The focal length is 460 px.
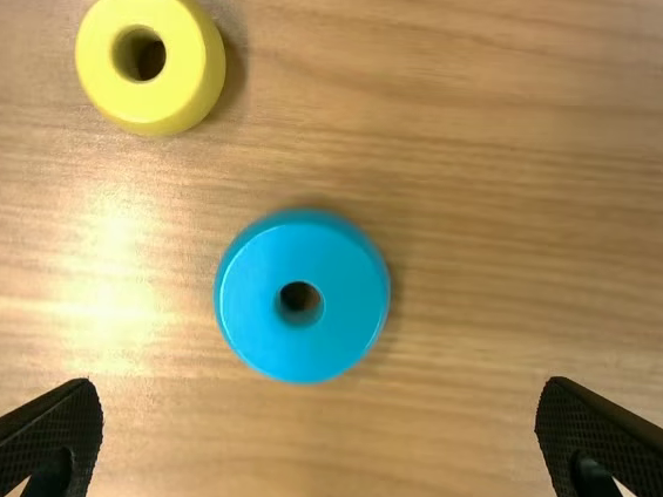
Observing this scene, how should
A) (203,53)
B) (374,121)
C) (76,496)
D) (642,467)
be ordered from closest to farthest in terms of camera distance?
1. (642,467)
2. (76,496)
3. (203,53)
4. (374,121)

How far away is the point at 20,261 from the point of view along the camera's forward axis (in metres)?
0.17

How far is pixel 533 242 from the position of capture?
17.4cm

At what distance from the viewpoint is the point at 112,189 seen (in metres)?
0.17

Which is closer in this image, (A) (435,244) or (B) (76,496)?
(B) (76,496)

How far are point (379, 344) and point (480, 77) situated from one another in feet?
0.35

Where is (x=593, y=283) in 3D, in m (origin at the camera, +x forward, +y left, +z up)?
(0.177, -0.100, -0.013)

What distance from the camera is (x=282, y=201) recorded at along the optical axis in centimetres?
17.1

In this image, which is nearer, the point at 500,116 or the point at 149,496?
the point at 500,116

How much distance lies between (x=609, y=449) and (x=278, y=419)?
13.5 cm

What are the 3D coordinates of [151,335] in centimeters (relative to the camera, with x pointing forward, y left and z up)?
(17.9, 7.1, -3.5)

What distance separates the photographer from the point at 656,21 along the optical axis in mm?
161

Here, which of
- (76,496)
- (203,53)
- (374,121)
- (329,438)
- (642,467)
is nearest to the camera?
(642,467)

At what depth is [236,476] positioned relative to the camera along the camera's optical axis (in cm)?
19.0

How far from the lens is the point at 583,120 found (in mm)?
167

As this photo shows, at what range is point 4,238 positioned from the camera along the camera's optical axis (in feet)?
0.56

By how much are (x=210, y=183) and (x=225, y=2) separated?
6.5 centimetres

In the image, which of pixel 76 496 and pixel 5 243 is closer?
pixel 76 496

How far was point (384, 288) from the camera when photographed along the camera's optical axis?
0.15m

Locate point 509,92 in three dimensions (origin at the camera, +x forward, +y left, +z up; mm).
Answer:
(165, -64, 57)

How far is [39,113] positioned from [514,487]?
240 mm

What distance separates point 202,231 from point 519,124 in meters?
0.12

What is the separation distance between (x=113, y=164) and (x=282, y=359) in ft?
0.32
